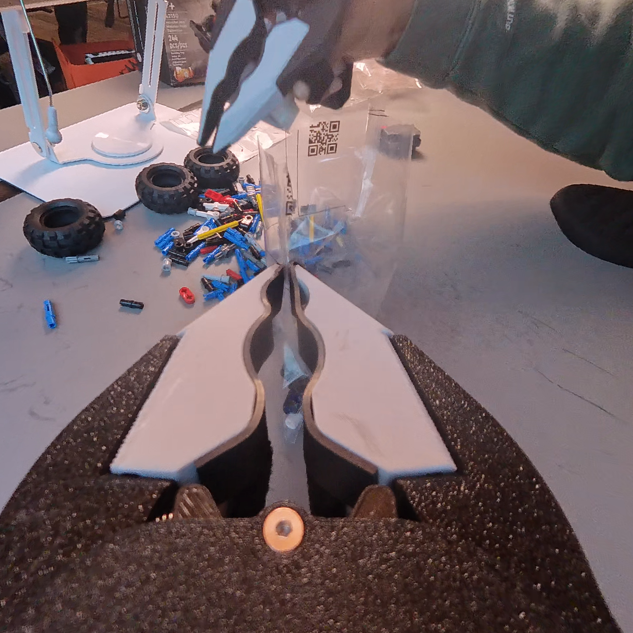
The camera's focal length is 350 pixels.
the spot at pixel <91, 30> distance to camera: 212.4 cm.
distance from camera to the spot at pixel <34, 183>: 31.7 cm.
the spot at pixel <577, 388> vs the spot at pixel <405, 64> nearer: The spot at pixel <577, 388>.
